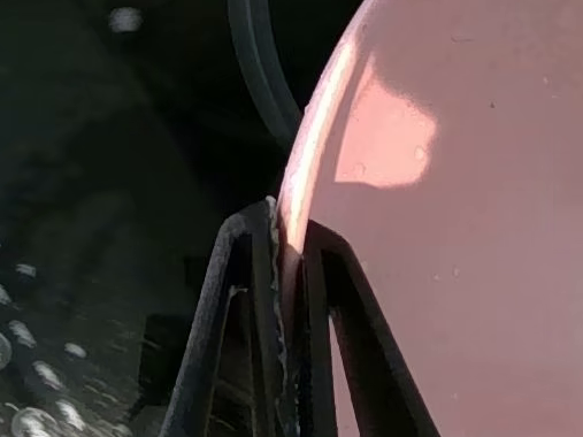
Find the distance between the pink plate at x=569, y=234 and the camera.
19.8 cm, roughly.
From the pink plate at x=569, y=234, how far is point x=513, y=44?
Around 5.1 cm.
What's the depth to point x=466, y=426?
Close to 18.4 cm.
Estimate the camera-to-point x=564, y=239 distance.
That's 19.7 cm.
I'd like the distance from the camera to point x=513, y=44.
Close to 17.9 cm.
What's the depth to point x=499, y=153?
18.3 cm from the camera.
